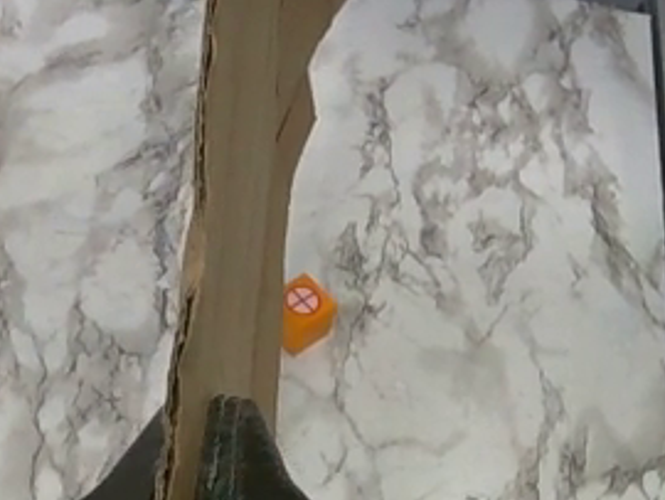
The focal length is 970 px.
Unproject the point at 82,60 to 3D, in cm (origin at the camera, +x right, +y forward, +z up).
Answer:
(-17.5, 66.9, 13.2)

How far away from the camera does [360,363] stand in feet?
1.827

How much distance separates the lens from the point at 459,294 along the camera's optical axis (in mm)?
602

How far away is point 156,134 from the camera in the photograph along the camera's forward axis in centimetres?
63.8

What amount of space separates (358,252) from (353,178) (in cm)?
6.2

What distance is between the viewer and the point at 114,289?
0.556 metres

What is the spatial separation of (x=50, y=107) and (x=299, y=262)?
0.660 ft

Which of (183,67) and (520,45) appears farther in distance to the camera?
(520,45)

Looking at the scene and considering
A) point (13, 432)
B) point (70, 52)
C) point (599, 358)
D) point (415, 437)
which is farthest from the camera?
point (70, 52)

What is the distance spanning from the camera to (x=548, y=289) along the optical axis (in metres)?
0.619

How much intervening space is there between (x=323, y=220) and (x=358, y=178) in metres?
0.046

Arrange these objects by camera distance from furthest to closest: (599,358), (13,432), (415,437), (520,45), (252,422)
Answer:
(520,45) > (599,358) > (415,437) > (13,432) > (252,422)

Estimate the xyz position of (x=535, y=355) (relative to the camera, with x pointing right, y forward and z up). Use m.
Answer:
(0.120, 0.584, -0.063)

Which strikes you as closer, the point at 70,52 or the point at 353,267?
the point at 353,267

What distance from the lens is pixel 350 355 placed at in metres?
0.559

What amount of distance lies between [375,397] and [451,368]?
0.052 metres

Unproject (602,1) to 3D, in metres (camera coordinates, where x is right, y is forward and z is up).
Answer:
(0.234, 0.876, 0.216)

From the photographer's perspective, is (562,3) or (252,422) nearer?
(252,422)

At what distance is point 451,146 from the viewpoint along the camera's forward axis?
683mm

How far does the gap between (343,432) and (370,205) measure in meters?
0.169

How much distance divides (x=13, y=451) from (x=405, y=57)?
41.3 cm

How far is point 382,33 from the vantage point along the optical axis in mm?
748

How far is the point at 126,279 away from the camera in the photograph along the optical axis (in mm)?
562
